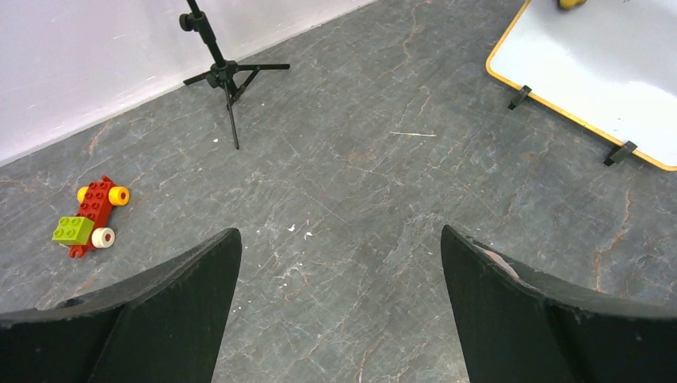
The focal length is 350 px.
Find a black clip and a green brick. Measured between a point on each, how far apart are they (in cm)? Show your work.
Black clip: pixel (525, 91), depth ≈ 51.1 cm
Green brick: pixel (73, 229), depth ≈ 43.2 cm
Difference in the image plane ≈ 64.3 cm
Depth difference = 51.1 - 43.2 = 7.9 cm
Straight-line distance = √(difference in the image plane² + depth difference²) = √(64.3² + 7.9²) = 64.8 cm
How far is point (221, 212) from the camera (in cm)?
48.4
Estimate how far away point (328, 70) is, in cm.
60.2
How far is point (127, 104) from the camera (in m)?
0.59
